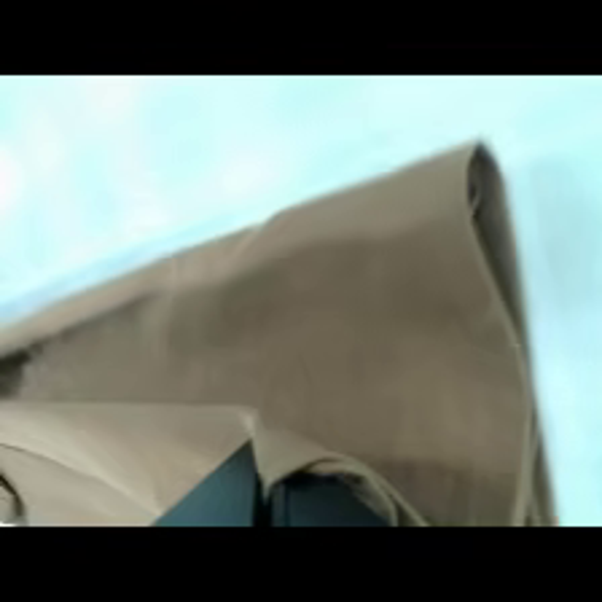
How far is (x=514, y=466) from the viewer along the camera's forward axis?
0.191 metres

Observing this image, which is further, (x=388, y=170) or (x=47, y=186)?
(x=47, y=186)

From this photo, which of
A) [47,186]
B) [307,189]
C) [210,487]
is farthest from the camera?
[47,186]

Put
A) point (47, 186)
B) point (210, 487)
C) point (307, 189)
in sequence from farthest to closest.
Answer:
point (47, 186) > point (307, 189) > point (210, 487)

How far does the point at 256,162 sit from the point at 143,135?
7.4cm

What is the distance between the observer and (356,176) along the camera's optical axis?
0.206 metres

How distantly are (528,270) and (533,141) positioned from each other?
0.114 feet

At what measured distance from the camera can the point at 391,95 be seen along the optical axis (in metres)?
0.189

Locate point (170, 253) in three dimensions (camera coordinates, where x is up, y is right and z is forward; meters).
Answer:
(0.038, -0.042, 0.288)

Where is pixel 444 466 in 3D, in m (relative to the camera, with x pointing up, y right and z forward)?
(-0.044, 0.061, 0.205)

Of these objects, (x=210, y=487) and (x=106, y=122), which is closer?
(x=210, y=487)

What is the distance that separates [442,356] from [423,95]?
0.081 meters

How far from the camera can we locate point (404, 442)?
21.3 centimetres

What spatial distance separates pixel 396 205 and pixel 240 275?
0.075m

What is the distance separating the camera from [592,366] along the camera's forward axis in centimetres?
16.8

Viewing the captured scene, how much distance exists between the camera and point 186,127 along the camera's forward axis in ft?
0.851

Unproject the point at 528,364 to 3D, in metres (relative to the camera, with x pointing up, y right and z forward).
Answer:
(-0.009, 0.078, 0.181)

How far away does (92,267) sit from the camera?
0.343m

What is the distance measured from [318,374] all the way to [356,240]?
5.4cm

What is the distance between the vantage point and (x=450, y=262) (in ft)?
0.626

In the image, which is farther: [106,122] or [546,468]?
[106,122]

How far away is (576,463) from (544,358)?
0.032 m

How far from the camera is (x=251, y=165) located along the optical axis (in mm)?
238
